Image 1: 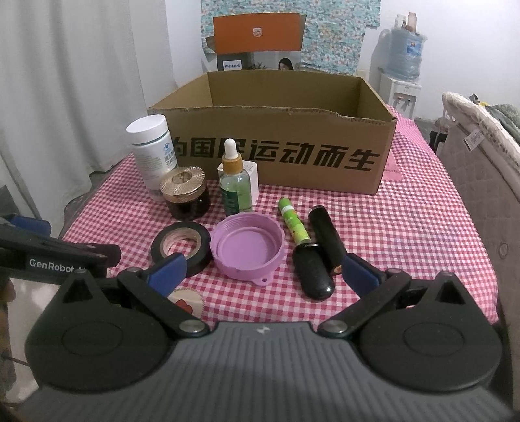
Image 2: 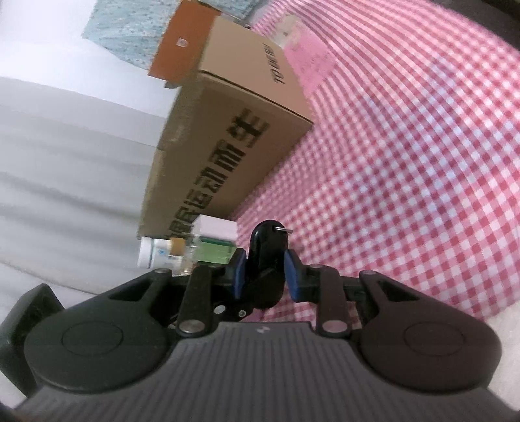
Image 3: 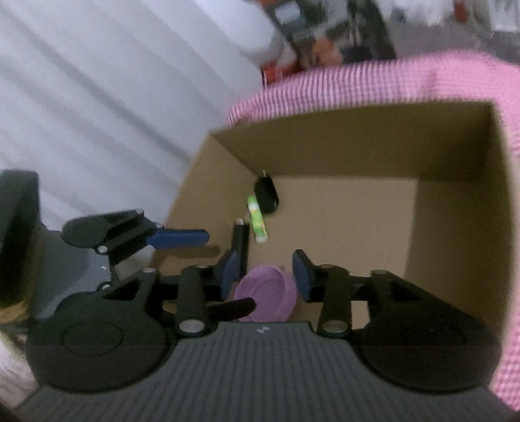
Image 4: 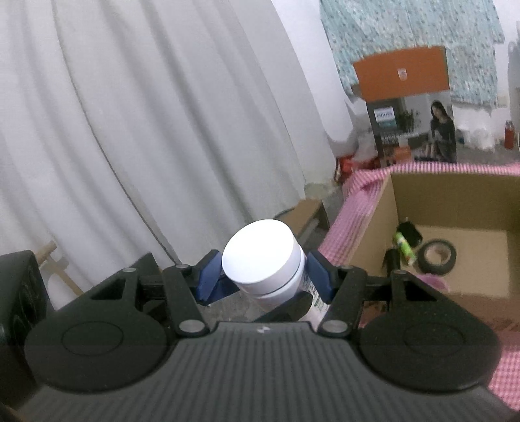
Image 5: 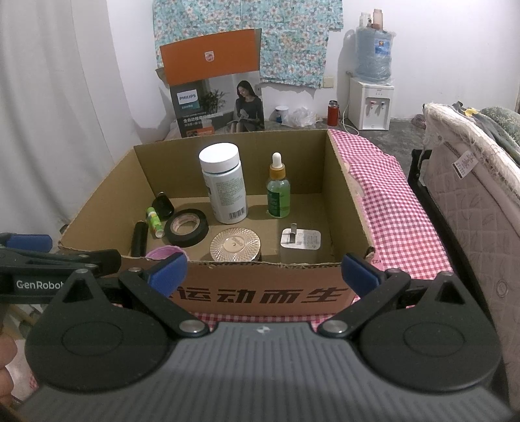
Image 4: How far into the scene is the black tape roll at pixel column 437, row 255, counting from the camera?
The black tape roll at pixel column 437, row 255 appears at a camera distance of 12.8 inches.
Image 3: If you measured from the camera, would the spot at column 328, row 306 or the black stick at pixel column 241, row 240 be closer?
Between the spot at column 328, row 306 and the black stick at pixel column 241, row 240, the one that comes first in depth is the spot at column 328, row 306.
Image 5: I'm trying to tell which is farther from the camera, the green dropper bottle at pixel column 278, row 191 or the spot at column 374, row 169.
Comparing the spot at column 374, row 169 and the green dropper bottle at pixel column 278, row 191, the more distant object is the spot at column 374, row 169.
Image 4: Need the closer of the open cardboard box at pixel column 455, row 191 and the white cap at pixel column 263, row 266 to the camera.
Of the white cap at pixel column 263, row 266 and the open cardboard box at pixel column 455, row 191, the one nearer the lens is the white cap.
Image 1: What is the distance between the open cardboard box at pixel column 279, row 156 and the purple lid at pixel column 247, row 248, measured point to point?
Going straight from the open cardboard box at pixel column 279, row 156 to the purple lid at pixel column 247, row 248 covers 4.8 inches.
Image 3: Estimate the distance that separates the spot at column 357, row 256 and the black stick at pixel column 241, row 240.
Straight-line distance, the spot at column 357, row 256 to the black stick at pixel column 241, row 240: 6.0 inches.
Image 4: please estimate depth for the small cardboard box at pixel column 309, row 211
From the lens, the small cardboard box at pixel column 309, row 211 is about 45.0 inches away.
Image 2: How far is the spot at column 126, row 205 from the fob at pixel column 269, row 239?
The spot at column 126, row 205 and the fob at pixel column 269, row 239 are 58.2 inches apart.
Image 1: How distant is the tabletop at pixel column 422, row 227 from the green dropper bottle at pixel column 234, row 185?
Going straight from the green dropper bottle at pixel column 234, row 185 to the tabletop at pixel column 422, row 227 covers 9.4 inches.
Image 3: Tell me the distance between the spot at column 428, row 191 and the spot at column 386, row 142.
The distance separating the spot at column 428, row 191 and the spot at column 386, row 142 is roughly 3.2 inches.
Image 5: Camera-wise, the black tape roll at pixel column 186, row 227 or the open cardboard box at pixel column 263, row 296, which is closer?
Of the black tape roll at pixel column 186, row 227 and the open cardboard box at pixel column 263, row 296, nearest the camera position is the open cardboard box.
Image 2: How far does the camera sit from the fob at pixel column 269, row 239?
The fob at pixel column 269, row 239 appears at a camera distance of 5.6 inches.
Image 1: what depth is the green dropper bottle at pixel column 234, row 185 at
The green dropper bottle at pixel column 234, row 185 has a depth from the camera of 9.8 inches.
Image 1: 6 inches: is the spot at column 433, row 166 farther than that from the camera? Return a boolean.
true
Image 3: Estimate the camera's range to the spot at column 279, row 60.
The spot at column 279, row 60 has a depth from the camera of 49.7 inches.
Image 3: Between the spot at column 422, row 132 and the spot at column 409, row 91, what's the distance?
A straight line from the spot at column 422, row 132 to the spot at column 409, row 91 would be 6.0 inches long.
